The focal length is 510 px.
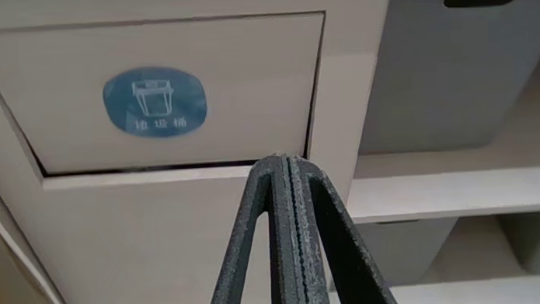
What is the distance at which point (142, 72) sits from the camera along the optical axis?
1.455ft

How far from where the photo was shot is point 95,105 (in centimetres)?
46.5

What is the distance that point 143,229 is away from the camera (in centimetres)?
59.7

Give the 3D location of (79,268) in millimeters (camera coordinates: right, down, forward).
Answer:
(-251, 153, 637)

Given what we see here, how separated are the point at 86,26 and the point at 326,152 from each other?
0.898ft

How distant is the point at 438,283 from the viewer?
1.050 m

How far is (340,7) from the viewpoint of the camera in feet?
1.389

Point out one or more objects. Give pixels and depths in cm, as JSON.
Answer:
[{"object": "trash bin", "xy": [149, 93], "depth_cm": 46.4}]

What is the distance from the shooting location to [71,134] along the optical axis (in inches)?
19.24

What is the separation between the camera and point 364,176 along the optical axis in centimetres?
71.7

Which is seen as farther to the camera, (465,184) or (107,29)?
(465,184)

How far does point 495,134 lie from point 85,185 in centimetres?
56.3

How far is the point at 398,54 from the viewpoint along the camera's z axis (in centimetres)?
60.2

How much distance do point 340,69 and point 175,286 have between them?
0.407m

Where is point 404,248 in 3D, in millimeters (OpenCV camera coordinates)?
(244, 177, 919)

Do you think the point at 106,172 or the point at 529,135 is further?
the point at 529,135

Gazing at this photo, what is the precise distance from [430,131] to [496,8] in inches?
7.69

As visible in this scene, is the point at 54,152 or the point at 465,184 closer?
the point at 54,152
